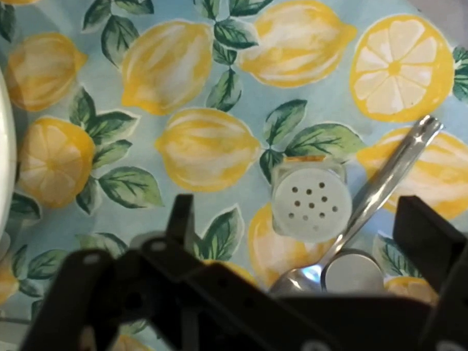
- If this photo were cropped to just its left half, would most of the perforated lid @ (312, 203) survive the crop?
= no
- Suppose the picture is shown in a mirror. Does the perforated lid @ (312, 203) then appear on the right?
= no
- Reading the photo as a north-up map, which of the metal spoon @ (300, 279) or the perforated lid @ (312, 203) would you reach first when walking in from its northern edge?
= the perforated lid
